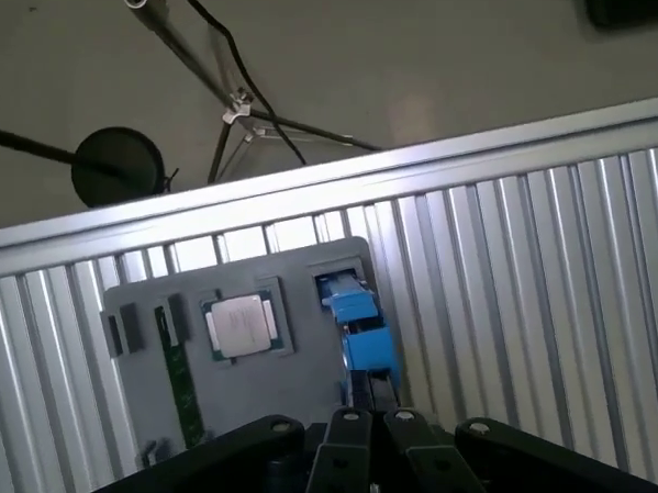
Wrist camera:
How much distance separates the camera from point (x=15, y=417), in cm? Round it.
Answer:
It's roughly 33 cm from the lens.
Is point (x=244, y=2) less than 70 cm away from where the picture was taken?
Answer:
Nope
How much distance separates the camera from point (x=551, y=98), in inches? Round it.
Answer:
It's about 45 in away.
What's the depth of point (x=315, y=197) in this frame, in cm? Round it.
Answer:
34 cm.
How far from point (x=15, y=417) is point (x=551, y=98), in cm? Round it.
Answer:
Roughly 127 cm in a straight line.
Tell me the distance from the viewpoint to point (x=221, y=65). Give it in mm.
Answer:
Roughly 1127 mm from the viewpoint.
